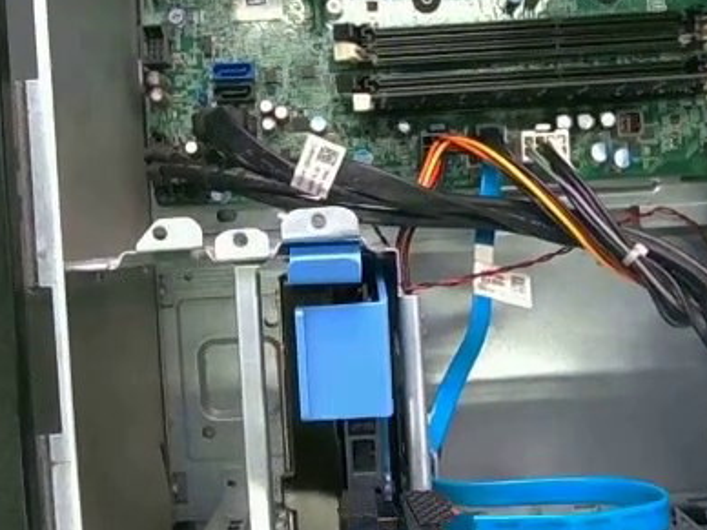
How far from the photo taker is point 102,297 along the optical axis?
0.247m

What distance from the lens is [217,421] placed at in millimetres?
320

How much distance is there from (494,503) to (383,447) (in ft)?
0.110

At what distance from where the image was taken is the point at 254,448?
169 mm

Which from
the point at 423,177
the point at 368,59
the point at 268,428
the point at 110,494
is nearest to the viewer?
the point at 268,428

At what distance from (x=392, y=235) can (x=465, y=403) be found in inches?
4.00

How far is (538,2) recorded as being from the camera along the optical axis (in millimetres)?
301

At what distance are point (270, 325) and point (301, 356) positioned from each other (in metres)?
0.012

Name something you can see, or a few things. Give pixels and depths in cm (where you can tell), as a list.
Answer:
- blue flat cable (551, 527)
- disk (341, 357): 16.5 cm

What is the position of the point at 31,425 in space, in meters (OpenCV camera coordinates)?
(-0.069, 0.034, 0.153)

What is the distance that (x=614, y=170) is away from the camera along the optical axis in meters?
0.303

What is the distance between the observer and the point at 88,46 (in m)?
0.231

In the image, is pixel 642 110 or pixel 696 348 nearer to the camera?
pixel 642 110

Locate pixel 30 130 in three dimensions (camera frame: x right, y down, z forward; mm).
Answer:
(-69, -29, 153)

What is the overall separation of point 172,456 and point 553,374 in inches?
6.80

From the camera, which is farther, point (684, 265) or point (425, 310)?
point (425, 310)

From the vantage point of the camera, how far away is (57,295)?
6.11 inches

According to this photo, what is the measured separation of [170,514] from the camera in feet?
1.021
